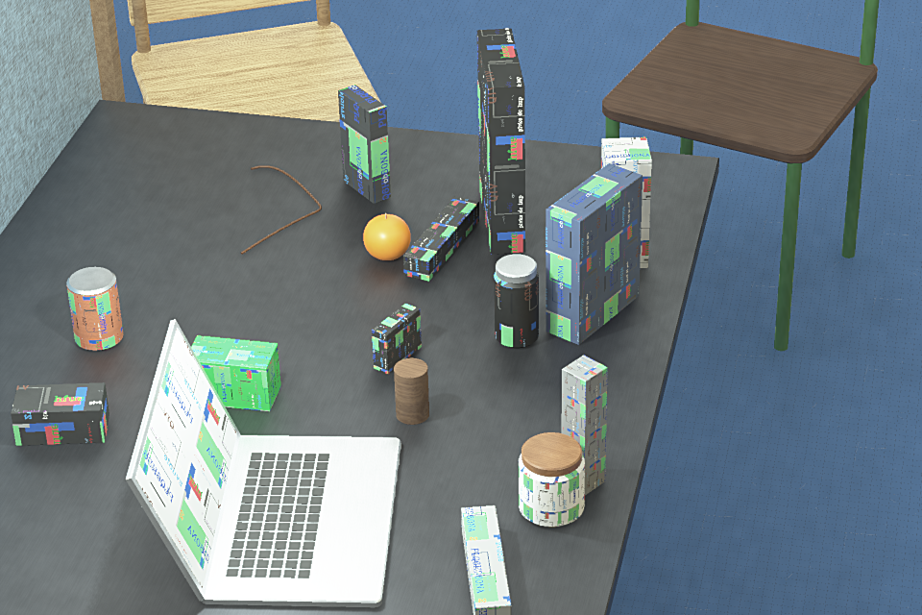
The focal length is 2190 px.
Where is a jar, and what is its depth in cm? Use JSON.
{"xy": [551, 479], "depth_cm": 291.9}
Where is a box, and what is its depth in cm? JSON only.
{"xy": [441, 238], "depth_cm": 350.3}
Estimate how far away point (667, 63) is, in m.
4.407
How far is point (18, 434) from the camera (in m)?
3.131
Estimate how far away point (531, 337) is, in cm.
330.7
